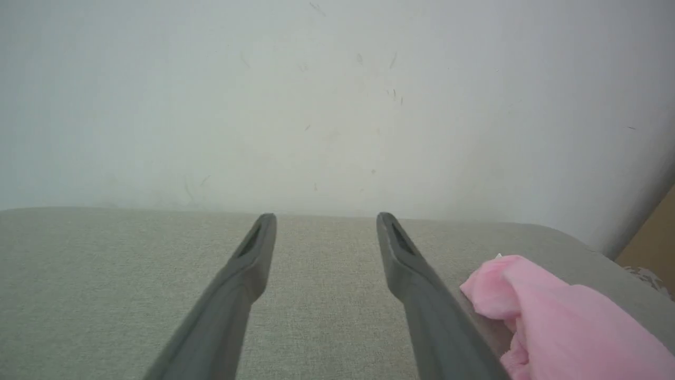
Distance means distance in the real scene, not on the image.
The distance of pixel <535, 356> from pixel <348, 62> is about 46.2 centimeters.
Between pixel <136, 43> and pixel <421, 314>, the one closer to the camera is pixel <421, 314>.
Pixel <535, 356> has a depth from the camera of 16.6 centimeters.
The photo places pixel <73, 119> at a depth of 44.4 centimeters.
Measured in 3D, the distance from pixel <73, 119> to pixel <385, 41> is 57.7 centimeters.
